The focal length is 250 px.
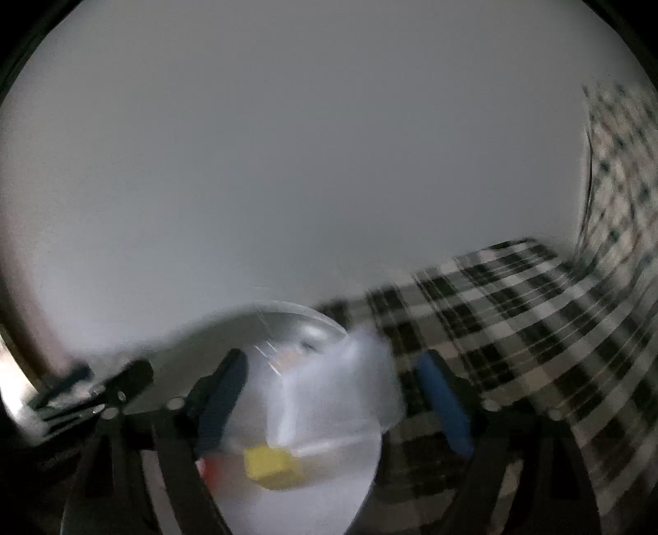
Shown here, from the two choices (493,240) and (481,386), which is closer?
(481,386)

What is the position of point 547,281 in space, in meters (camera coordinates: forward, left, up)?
(0.240, -0.280, 0.003)

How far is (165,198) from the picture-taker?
0.864 feet

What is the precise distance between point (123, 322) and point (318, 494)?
443mm

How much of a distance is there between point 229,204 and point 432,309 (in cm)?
27.0

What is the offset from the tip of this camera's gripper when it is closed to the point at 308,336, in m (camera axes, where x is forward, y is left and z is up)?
(0.111, 0.023, -0.014)

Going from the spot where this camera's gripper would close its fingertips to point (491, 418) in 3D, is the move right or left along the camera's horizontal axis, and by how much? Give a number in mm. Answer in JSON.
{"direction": "right", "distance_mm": 49}

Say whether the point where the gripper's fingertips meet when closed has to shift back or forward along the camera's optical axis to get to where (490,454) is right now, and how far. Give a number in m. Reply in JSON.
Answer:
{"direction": "back", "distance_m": 0.084}

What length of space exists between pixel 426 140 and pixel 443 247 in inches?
5.89

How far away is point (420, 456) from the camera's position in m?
0.14

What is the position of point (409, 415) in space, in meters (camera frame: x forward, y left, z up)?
(0.174, -0.061, -0.103)

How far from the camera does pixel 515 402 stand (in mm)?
143

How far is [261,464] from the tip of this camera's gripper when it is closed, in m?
0.10

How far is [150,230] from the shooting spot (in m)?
0.28

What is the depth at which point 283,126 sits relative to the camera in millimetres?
239

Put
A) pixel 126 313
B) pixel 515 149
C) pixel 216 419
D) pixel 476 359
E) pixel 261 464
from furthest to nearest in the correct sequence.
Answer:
1. pixel 126 313
2. pixel 515 149
3. pixel 476 359
4. pixel 261 464
5. pixel 216 419

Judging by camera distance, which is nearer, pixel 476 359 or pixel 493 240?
pixel 476 359

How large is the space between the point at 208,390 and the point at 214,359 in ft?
0.72

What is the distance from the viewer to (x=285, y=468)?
0.414 ft

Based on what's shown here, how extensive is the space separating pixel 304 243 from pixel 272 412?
7.82 inches

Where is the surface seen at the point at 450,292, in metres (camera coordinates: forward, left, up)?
(0.288, -0.146, -0.011)

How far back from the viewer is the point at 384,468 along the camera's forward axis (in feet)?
0.46

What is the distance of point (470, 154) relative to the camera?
265 millimetres

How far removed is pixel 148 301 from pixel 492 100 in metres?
0.60

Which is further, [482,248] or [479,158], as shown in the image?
[482,248]

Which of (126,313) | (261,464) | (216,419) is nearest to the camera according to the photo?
(216,419)

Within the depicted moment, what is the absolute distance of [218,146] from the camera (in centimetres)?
24.2
